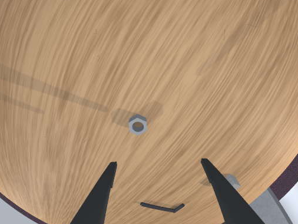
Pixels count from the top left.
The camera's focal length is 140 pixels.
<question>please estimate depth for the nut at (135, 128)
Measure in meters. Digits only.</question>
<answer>0.159</answer>
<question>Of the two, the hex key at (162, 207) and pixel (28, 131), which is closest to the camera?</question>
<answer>pixel (28, 131)</answer>
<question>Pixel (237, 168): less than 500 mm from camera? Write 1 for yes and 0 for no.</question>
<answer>1</answer>
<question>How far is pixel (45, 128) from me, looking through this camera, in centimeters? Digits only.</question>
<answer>16.0</answer>
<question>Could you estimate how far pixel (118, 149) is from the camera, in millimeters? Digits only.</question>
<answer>175</answer>
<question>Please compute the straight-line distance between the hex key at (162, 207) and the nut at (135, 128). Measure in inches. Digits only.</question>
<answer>7.6</answer>
